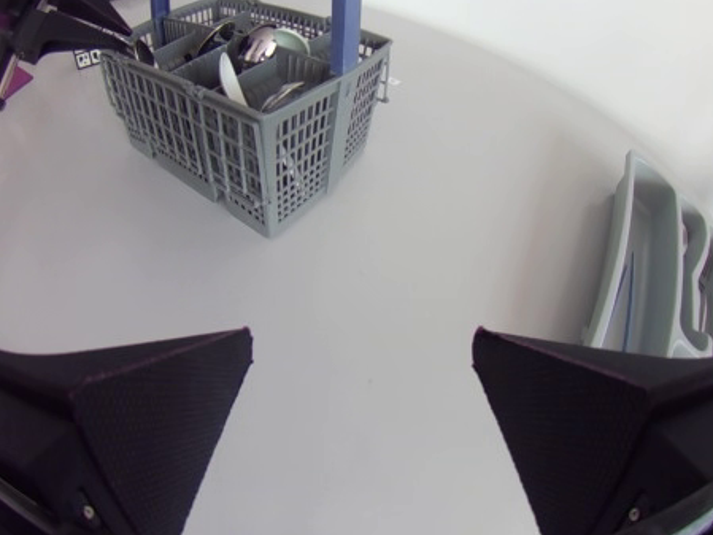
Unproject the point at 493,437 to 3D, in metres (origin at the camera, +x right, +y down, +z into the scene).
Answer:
(0.091, 0.117, 0.214)

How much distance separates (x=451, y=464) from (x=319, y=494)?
3.35 inches

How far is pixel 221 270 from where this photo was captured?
0.255 m

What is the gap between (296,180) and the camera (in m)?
0.244

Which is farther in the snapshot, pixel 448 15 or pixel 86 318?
pixel 448 15

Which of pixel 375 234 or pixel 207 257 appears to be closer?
pixel 207 257

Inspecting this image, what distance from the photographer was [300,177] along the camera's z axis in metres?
0.248

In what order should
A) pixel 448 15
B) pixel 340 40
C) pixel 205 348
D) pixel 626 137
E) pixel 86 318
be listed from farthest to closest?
1. pixel 448 15
2. pixel 626 137
3. pixel 86 318
4. pixel 340 40
5. pixel 205 348

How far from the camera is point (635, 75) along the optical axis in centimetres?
42.6

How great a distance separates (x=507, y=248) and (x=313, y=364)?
0.194 metres

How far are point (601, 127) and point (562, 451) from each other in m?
0.617

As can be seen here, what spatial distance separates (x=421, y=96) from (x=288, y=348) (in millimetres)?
351

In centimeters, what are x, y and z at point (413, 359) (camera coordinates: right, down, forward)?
(3.9, 6.3, 23.9)

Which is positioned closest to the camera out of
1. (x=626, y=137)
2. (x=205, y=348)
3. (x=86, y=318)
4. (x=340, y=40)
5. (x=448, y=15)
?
(x=205, y=348)

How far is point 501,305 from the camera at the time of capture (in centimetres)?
27.0

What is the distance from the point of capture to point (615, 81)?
46.0cm

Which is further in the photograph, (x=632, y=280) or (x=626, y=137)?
(x=626, y=137)

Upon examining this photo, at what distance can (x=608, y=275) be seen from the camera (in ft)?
0.849

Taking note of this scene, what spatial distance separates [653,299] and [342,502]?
336mm

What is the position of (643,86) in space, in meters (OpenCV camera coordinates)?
(0.514, -0.315, 0.430)

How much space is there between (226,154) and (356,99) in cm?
10.3

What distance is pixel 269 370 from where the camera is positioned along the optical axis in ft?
0.732

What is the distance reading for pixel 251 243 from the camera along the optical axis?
271 mm
